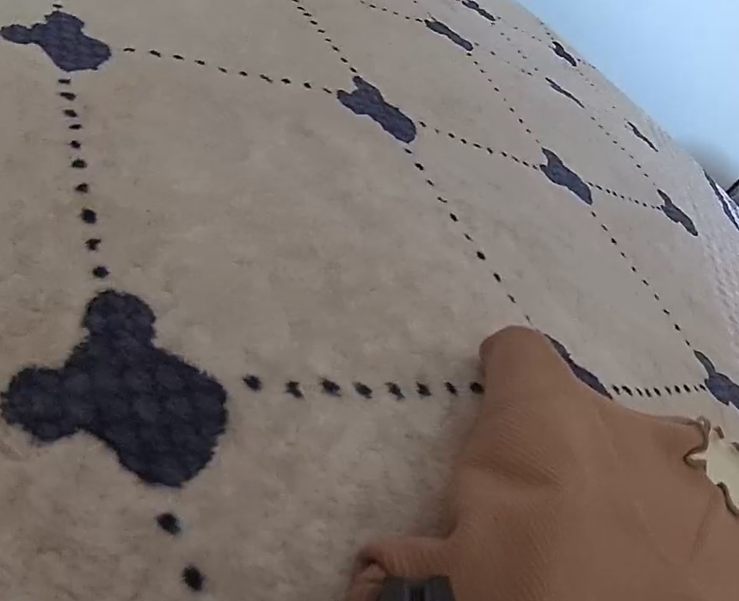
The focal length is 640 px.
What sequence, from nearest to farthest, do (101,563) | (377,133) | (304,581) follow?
(101,563) → (304,581) → (377,133)

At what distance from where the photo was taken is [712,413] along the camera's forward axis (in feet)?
1.245

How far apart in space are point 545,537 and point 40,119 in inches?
9.66

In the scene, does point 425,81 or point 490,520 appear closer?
point 490,520

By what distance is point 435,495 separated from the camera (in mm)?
200

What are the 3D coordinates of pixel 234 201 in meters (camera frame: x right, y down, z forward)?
(-0.055, -0.041, 0.258)

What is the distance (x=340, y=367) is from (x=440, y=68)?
1.343ft

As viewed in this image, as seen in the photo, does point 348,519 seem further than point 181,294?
No

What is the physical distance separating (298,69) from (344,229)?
0.164 m

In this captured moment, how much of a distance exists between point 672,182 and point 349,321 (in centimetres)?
67.7

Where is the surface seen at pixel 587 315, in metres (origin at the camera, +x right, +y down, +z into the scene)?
(0.129, 0.006, 0.371)

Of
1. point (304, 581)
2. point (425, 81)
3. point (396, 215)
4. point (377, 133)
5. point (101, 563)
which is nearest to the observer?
point (101, 563)

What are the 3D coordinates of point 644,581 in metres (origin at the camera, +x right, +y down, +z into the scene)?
(0.092, 0.091, 0.185)

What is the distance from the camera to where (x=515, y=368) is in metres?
0.230

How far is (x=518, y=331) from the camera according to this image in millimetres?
247

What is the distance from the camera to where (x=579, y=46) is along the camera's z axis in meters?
1.433

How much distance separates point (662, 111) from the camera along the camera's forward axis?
1459mm

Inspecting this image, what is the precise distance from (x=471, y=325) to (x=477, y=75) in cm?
39.1

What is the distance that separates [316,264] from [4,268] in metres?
0.121

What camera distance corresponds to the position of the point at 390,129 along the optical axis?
39.7 centimetres

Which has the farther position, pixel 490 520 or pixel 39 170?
pixel 39 170

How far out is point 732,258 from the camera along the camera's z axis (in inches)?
26.70

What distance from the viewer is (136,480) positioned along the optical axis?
0.151 m
